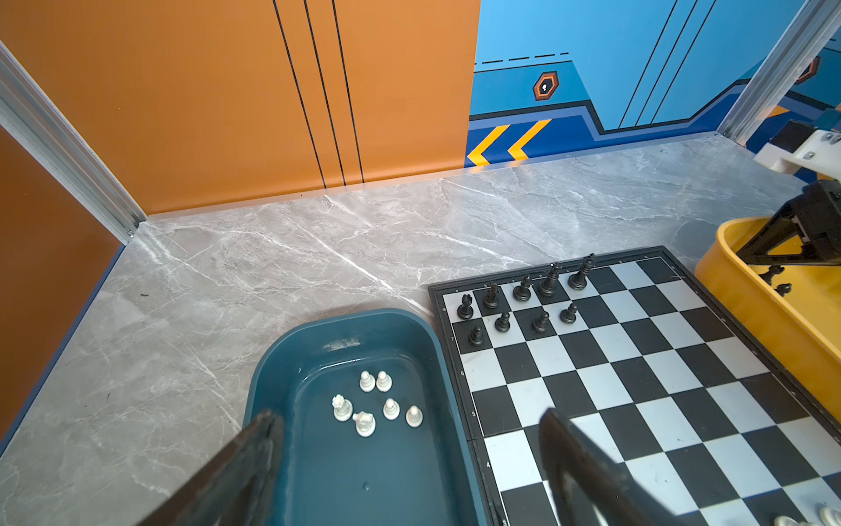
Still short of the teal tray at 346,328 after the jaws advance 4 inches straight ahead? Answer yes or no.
Yes

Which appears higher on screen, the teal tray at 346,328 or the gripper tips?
The teal tray at 346,328

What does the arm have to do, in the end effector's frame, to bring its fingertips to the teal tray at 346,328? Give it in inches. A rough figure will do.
left by 2, down by 4, forward by 7

